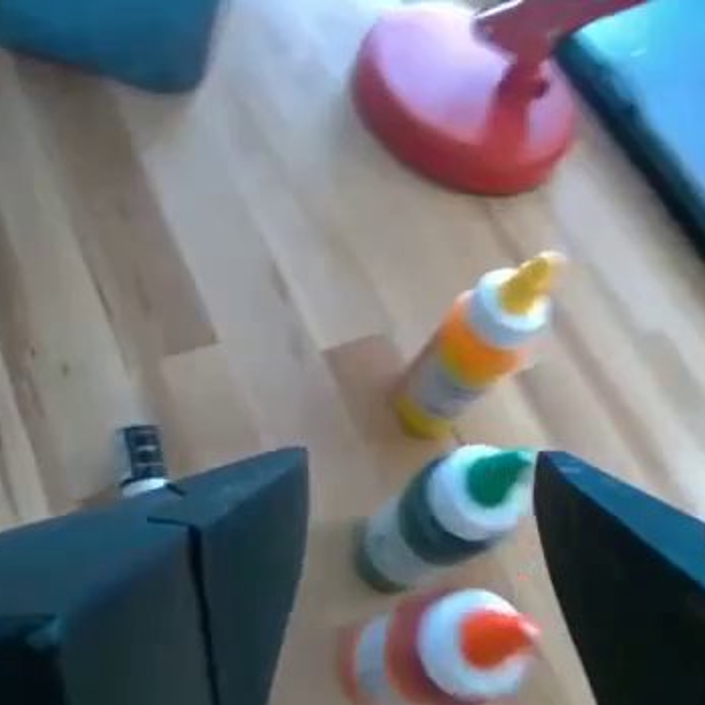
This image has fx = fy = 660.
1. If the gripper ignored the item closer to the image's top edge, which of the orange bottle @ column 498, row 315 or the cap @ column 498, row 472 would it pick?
The cap
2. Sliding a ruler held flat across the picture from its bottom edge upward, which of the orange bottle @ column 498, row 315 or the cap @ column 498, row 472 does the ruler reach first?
The cap
